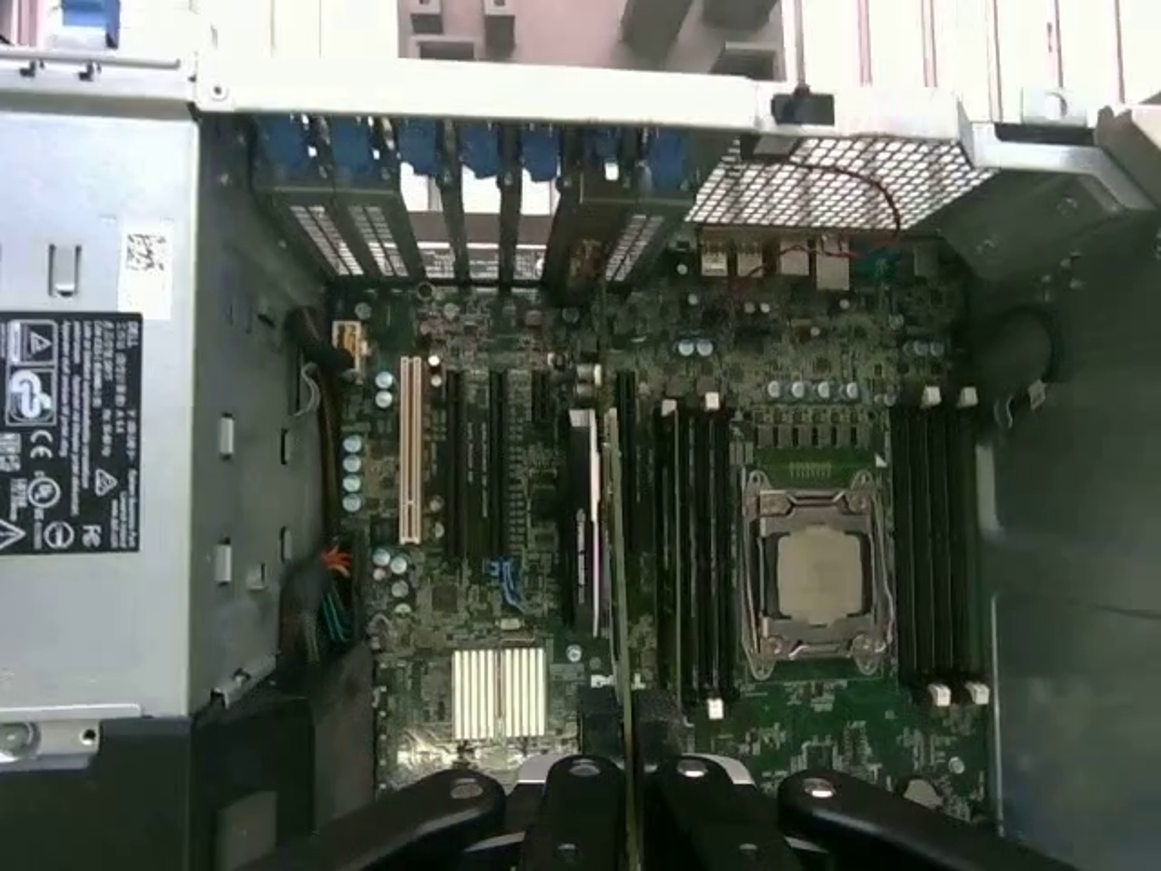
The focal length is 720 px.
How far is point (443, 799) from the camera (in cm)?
10.4
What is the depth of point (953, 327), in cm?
37.6
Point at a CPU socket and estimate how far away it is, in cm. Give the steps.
Pixel: (811, 577)
Endpoints: (810, 491), (818, 658)
Size in the image = sqrt((818 - 810)^2 + (658 - 491)^2) = 167 px
Physical size: about 8.2 cm
Depth = focal length * physical size / size in the image = 720 * 8.2 / 167 = 35.4 cm
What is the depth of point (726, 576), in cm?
35.2
